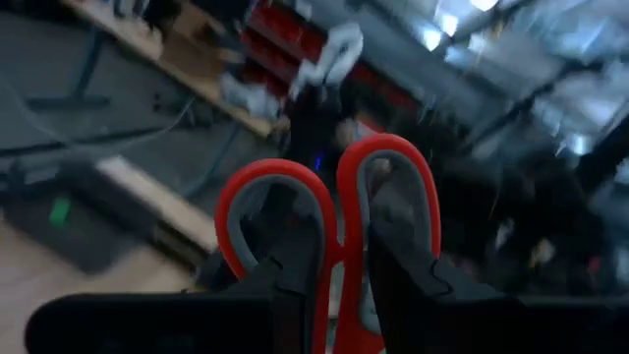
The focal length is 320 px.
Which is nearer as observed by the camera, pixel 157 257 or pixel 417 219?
pixel 417 219

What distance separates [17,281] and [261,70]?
3.997 m

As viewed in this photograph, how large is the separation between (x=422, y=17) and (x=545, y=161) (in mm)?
4511

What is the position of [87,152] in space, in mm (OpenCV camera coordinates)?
(-1548, -183, 2135)

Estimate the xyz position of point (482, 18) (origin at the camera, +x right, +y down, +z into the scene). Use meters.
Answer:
(1.792, -1.750, 3.412)

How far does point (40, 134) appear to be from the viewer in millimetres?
2021

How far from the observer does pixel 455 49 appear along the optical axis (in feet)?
13.738

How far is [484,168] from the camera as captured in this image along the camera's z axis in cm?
25.5

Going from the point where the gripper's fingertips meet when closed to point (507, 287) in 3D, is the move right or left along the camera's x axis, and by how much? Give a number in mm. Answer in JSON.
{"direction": "right", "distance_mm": 131}

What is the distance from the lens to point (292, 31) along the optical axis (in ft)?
13.639

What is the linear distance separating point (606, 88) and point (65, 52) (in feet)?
18.867

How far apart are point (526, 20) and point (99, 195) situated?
4.145m

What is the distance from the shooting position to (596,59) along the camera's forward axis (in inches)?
126.64

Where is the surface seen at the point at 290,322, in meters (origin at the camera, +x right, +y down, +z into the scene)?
(-0.004, 0.023, 0.051)

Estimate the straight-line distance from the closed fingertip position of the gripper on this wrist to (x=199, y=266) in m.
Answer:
0.586

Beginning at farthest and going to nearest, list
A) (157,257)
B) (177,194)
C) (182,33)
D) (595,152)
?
(177,194)
(182,33)
(157,257)
(595,152)

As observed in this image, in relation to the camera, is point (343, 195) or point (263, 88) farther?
point (263, 88)

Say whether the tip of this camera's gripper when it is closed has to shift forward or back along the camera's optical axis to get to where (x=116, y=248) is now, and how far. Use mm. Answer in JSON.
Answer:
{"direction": "forward", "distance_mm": 421}

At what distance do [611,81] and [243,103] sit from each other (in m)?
3.949

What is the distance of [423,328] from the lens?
6.1 centimetres

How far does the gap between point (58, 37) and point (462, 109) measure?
4961 millimetres

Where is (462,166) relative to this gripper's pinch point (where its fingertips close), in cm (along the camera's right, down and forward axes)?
(10.9, -3.0, 15.0)

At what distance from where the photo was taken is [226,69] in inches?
87.81

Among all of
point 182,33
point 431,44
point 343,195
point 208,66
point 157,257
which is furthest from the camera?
point 431,44

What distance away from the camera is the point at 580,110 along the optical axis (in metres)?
3.732

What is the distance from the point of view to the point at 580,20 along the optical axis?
3.133 m

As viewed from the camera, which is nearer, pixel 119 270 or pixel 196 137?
pixel 119 270
